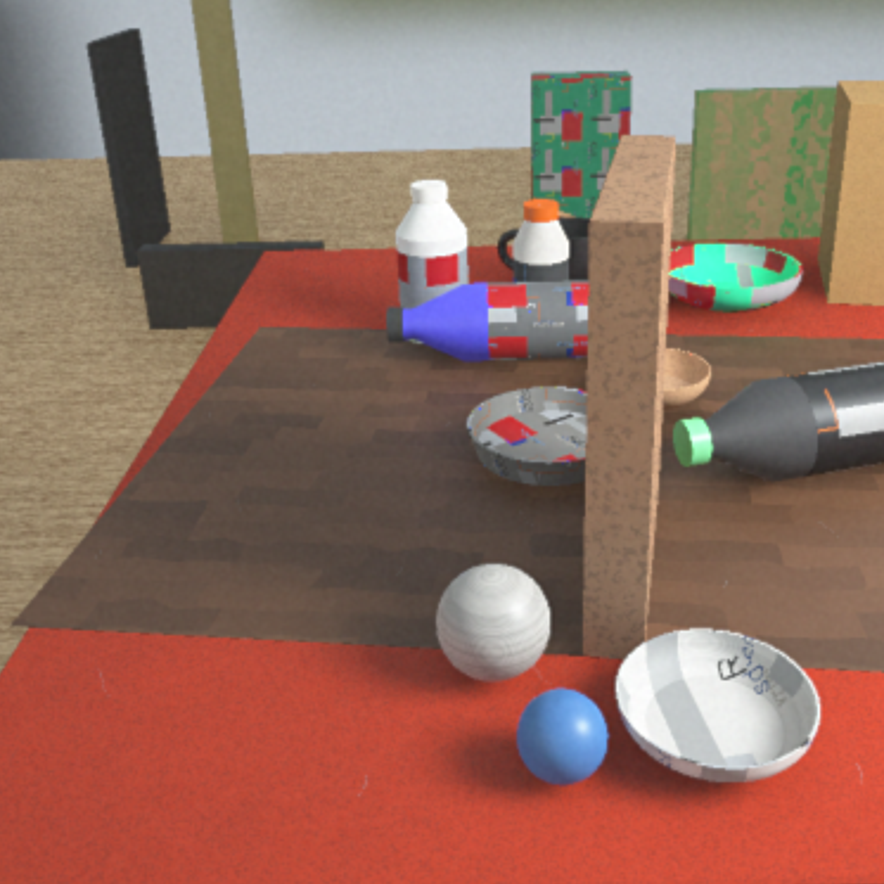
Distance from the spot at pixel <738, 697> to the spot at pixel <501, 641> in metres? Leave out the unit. 0.117
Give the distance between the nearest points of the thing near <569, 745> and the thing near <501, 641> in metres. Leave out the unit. 0.027
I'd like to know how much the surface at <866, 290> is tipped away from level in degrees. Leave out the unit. 90
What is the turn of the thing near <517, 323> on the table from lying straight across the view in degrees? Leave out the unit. 2
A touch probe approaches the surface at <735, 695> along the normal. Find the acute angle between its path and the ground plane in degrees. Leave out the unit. 89
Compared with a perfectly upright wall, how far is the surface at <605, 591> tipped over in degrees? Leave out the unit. 0
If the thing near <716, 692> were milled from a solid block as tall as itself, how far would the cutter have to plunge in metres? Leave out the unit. 0.018
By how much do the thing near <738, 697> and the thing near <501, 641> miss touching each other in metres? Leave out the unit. 0.039
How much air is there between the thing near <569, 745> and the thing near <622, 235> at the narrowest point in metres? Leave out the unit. 0.058
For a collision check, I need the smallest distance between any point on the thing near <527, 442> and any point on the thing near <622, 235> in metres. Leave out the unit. 0.006
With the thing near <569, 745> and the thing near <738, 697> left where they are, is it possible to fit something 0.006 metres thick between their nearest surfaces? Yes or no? yes
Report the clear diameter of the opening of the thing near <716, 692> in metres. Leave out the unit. 0.088
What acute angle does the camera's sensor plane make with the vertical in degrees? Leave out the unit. 28
